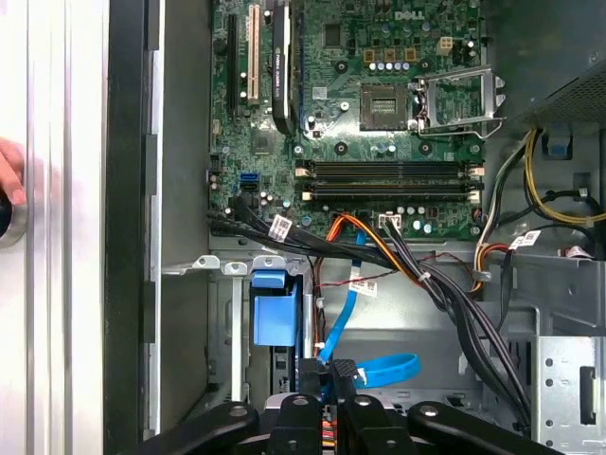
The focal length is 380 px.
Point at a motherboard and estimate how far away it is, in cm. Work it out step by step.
Pixel: (350, 103)
Endpoints: (212, 113), (483, 121)
Span in pixels = sqrt((483 - 212)^2 + (121 - 113)^2) = 271 px
True span ≈ 23.6 cm
Depth = focal length * true span / span in pixels = 380 * 23.6 / 271 = 33.1 cm
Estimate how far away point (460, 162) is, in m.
0.325
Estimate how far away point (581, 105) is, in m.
0.260
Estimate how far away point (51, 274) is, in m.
0.375
